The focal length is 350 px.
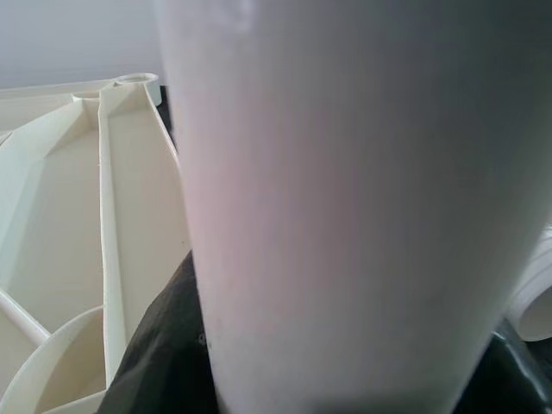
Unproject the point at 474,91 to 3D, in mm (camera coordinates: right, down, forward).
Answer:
(23, -13, 40)

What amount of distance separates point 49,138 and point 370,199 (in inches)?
12.25

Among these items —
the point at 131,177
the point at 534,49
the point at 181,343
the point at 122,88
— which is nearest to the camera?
the point at 534,49

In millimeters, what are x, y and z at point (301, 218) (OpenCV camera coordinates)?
(4, 2, 48)

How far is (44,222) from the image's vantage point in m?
0.19

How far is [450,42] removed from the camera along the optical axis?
1.51 inches

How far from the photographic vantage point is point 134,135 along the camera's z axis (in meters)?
0.25

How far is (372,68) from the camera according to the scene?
0.04 meters

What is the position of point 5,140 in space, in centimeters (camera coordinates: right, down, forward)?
(-20.8, -4.8, 26.8)

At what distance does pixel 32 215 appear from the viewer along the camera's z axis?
19.9cm

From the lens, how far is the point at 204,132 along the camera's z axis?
5.1 cm

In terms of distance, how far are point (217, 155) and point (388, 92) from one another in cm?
2.4

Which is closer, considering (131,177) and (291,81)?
(291,81)

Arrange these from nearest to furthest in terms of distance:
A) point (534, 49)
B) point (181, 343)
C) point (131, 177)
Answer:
point (534, 49), point (181, 343), point (131, 177)

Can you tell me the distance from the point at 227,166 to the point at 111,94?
33.1cm

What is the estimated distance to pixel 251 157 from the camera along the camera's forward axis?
4.8cm

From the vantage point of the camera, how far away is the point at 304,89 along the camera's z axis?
4.2 cm

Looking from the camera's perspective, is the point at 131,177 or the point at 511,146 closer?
the point at 511,146

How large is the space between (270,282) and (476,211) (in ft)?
0.10

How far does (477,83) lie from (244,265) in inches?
1.54

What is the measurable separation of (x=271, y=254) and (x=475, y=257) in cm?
2.9

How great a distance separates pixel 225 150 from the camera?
4.9cm

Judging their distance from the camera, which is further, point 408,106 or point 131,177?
point 131,177
